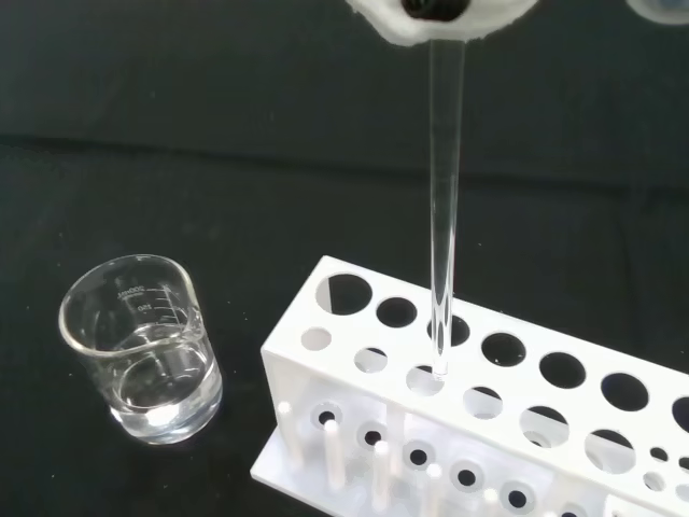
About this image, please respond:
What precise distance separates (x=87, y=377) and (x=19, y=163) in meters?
0.250

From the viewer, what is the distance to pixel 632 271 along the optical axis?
0.473 metres

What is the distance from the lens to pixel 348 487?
1.222 feet

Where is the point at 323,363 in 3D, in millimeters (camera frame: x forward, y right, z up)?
(325, -12, -52)

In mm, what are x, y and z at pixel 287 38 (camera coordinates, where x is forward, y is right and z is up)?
(707, -64, 237)

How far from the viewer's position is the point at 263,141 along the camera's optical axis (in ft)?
1.937

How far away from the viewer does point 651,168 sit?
546 mm

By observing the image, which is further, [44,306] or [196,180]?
[196,180]

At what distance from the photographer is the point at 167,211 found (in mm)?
534

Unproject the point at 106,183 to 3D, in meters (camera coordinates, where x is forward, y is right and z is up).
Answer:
(0.560, -0.204, 0.064)

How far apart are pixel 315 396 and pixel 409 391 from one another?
0.112 metres

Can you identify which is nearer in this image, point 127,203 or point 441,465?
point 441,465

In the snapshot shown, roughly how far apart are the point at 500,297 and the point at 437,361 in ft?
0.507

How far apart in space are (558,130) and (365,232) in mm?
208

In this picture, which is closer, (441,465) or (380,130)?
(441,465)

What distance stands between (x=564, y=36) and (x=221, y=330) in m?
0.480

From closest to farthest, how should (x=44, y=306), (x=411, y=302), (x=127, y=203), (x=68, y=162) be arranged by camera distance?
(x=411, y=302), (x=44, y=306), (x=127, y=203), (x=68, y=162)

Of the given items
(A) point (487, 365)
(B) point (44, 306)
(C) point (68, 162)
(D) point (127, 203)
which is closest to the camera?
(A) point (487, 365)

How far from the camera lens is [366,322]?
1.121ft

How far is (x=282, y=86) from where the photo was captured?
25.44 inches

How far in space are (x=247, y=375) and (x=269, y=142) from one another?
242 mm

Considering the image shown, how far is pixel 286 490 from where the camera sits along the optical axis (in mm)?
374

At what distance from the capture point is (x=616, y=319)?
1.464 ft
